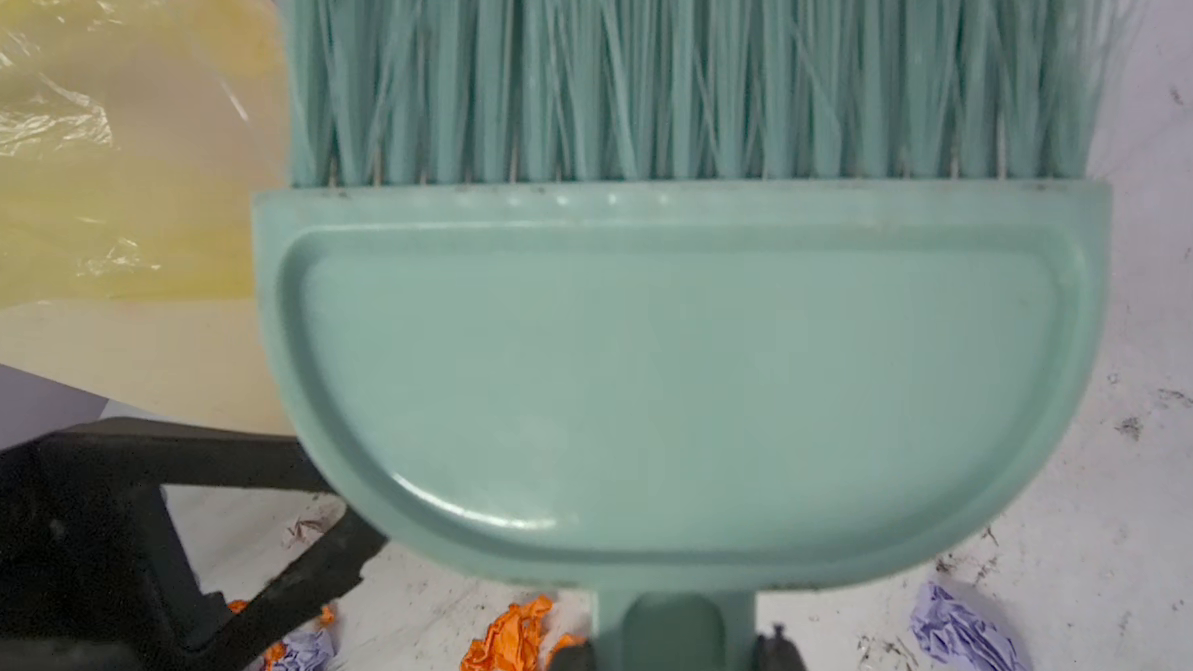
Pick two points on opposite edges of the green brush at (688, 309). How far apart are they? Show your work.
Actual span ≈ 11.7 cm
Edges: (259, 290), (1099, 329)
Apparent span = √((1099 - 259)² + (329 - 290)²) = 841 px
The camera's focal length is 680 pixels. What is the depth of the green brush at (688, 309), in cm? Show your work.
Depth = focal length · actual span / apparent span = 680 · 11.7 / 841 = 9.5 cm
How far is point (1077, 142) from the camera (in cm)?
9.4
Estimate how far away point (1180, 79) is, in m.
0.315
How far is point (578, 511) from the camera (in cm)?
9.4
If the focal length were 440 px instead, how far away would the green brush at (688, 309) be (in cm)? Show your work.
Depth = focal length · actual span / apparent span = 440 · 11.7 / 841 = 6.1 cm
